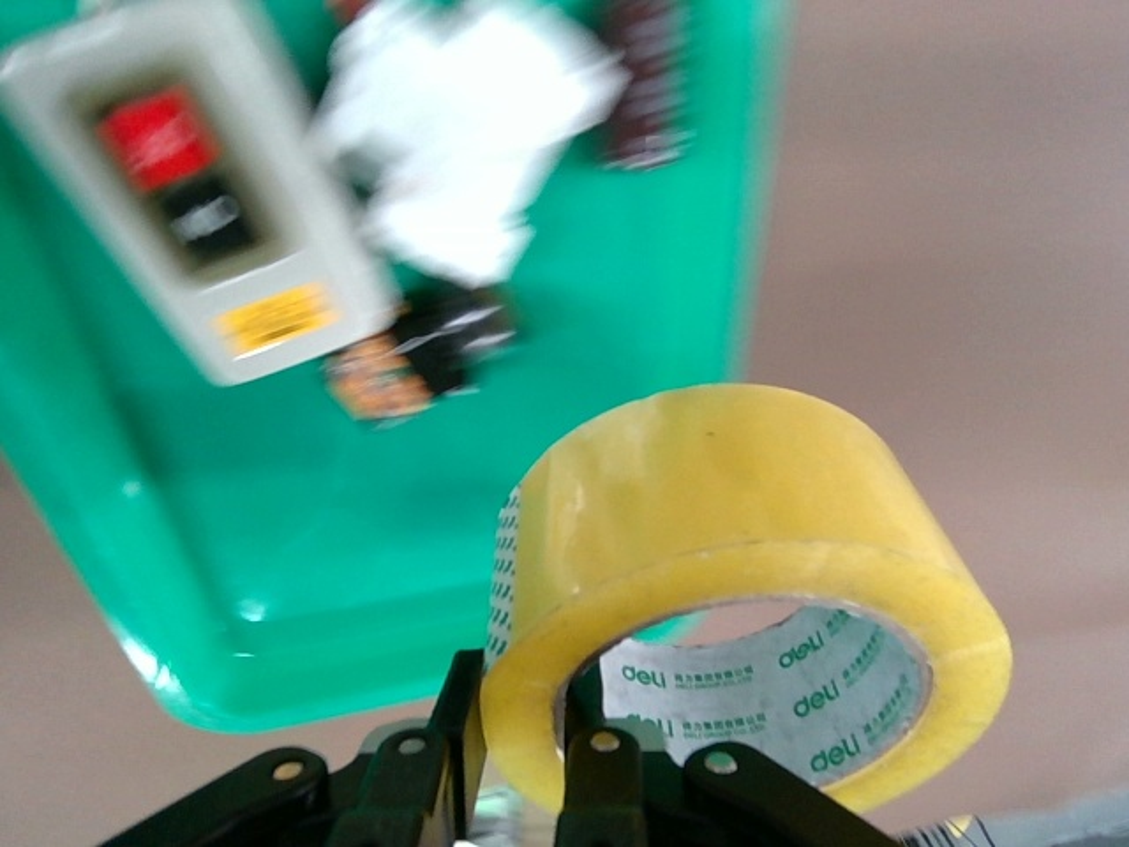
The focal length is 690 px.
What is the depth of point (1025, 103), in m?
0.270
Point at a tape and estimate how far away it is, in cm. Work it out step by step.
Location: (711, 494)
Edge pixels: (493, 596), (985, 599)
Apparent size = √((985 − 493)² + (599 − 596)²) = 492 px
Physical size ≈ 9.6 cm
Distance from the camera = focal length × physical size ÷ apparent size = 690 × 9.6 ÷ 492 = 13.5 cm
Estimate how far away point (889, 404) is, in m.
0.349
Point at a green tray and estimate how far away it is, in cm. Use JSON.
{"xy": [279, 556], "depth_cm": 31.4}
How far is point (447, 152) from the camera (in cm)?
20.0
